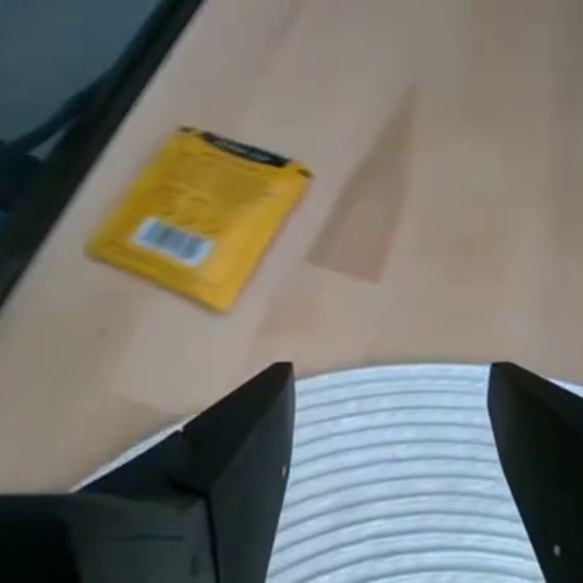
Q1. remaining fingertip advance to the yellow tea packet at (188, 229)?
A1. 0.108 meters.

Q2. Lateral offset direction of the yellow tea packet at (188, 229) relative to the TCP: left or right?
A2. Looks like left.

